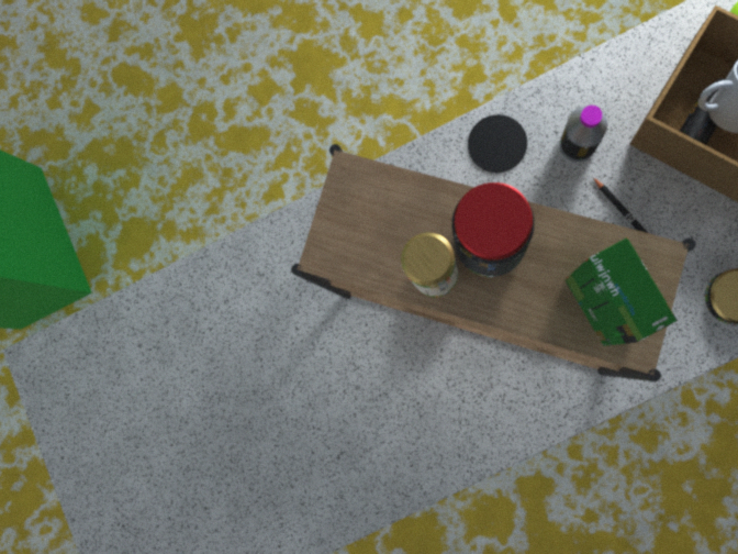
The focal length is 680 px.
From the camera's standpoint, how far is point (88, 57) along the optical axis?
2.155 meters

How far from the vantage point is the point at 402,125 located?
1.968m

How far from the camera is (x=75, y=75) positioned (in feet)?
7.071

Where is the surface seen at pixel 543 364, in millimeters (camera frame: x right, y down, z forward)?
(279, 140, 1076)

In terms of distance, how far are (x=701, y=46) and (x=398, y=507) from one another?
35.14 inches

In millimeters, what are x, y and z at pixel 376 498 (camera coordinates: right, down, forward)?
(13, 356, 1093)

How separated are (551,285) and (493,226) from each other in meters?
0.154

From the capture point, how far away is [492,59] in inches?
76.75

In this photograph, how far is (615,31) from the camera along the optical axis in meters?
1.903

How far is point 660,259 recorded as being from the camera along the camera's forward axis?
758 mm

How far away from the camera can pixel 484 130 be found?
1133 mm

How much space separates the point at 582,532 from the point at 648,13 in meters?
1.441

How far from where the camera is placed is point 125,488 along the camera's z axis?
116.1 centimetres
